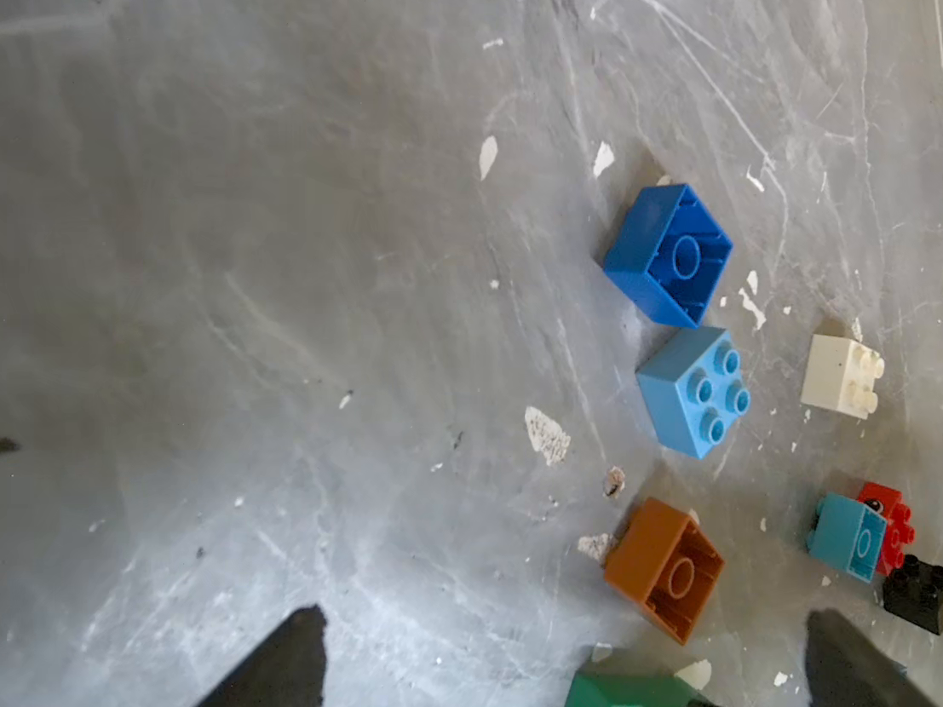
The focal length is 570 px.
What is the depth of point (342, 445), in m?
0.140
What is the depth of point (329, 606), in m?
0.141
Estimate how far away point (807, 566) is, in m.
0.293
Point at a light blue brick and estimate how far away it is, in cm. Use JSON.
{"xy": [691, 382], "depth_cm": 19.0}
